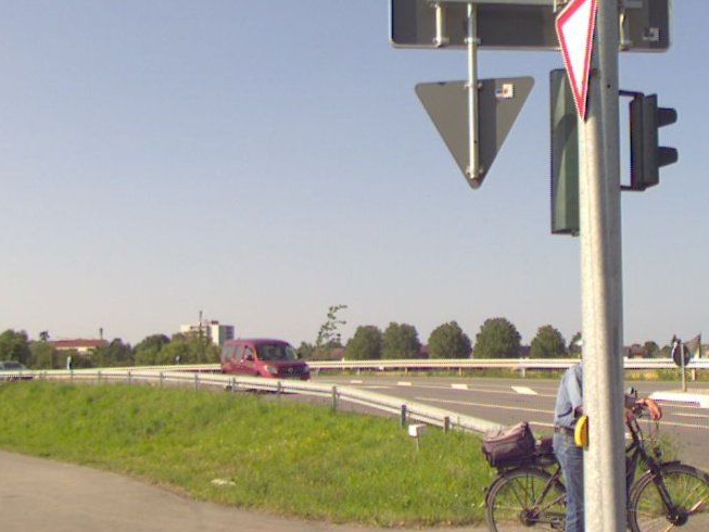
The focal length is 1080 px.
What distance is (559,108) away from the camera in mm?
7532

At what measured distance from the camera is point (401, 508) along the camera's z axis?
1223 cm

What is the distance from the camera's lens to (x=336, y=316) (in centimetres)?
6410

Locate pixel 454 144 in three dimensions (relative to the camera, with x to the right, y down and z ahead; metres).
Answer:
(0.70, -0.81, 7.53)

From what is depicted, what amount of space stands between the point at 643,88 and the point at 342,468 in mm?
9106

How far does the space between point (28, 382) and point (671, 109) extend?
47.0 m

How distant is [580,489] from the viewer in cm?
738

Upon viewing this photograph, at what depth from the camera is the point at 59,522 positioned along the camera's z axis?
454 inches

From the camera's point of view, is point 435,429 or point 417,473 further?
point 435,429

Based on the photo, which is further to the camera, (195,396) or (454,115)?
(195,396)

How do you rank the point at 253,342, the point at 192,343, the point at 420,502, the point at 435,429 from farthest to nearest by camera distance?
1. the point at 192,343
2. the point at 253,342
3. the point at 435,429
4. the point at 420,502

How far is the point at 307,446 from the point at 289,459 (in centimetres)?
59

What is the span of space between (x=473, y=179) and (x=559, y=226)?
0.67 metres

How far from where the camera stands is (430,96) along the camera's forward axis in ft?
24.8

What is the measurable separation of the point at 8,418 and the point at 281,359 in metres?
16.9

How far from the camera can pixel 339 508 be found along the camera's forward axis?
11174mm

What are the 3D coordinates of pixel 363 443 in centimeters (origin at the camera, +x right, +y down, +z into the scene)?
(16, 304, 1908)

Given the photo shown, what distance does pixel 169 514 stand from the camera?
1182 cm

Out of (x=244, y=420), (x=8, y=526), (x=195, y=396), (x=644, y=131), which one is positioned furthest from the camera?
(x=195, y=396)

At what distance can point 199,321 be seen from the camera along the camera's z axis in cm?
7638

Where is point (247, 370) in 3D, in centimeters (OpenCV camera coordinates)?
(-363, 342, 3664)

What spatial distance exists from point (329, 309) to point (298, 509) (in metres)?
52.6

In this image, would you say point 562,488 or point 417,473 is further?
point 417,473
